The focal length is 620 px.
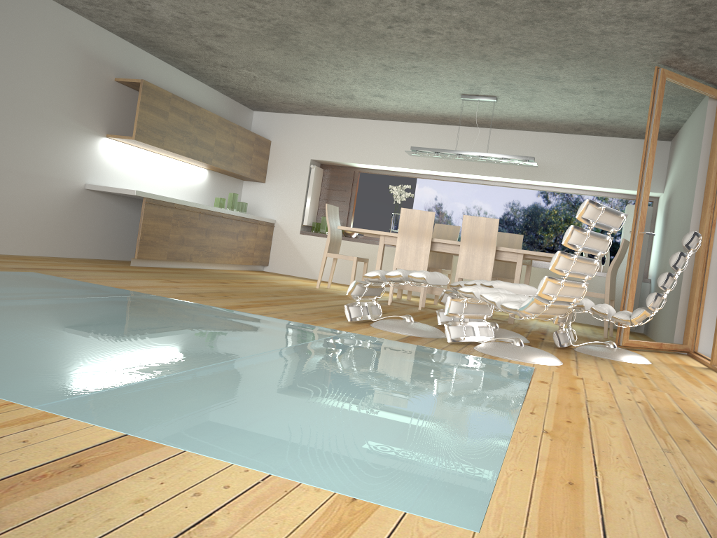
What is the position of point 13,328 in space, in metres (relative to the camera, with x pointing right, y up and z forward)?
(-1.37, -0.31, 2.46)

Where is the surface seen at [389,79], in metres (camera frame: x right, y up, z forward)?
(0.35, 1.90, 6.91)

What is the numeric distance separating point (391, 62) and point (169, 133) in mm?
2750

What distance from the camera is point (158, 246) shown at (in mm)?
6912

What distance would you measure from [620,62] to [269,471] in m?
5.17

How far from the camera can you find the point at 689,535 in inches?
52.3

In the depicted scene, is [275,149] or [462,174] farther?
[275,149]

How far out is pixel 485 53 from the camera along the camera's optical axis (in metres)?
5.64

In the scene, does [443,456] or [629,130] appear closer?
[443,456]

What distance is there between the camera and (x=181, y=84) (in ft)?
26.0

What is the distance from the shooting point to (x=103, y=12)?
604 cm

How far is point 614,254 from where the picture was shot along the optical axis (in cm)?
838

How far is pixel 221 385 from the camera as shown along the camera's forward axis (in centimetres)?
203

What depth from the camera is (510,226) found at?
8834 mm

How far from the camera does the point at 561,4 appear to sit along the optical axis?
14.5 ft

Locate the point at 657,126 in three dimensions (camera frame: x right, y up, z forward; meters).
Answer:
(2.54, 1.05, 5.27)

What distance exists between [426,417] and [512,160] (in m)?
5.43

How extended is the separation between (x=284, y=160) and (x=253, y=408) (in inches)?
314

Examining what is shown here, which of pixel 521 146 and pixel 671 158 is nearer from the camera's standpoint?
pixel 671 158

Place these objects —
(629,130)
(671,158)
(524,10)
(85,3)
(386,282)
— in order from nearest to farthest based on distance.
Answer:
(386,282)
(524,10)
(671,158)
(85,3)
(629,130)

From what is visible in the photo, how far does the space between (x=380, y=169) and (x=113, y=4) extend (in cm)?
456

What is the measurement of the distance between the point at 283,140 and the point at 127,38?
314cm

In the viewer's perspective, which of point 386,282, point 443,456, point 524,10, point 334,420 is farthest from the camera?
point 524,10
